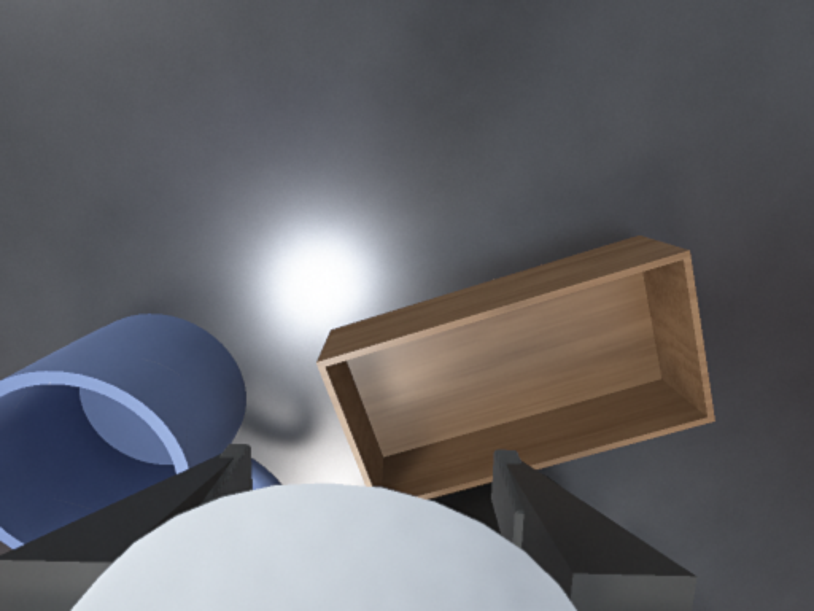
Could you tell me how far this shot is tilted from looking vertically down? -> About 17°
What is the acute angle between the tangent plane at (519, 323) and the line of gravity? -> About 90°
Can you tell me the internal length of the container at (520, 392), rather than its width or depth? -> About 12.9 centimetres
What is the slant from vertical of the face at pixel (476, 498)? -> About 0°
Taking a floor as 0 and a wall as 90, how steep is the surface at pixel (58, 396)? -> About 89°
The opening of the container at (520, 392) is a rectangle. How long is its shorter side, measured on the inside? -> About 6.3 centimetres
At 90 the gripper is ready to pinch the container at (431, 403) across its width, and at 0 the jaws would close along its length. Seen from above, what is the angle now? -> About 19°
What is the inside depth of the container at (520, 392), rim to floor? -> About 3.3 centimetres
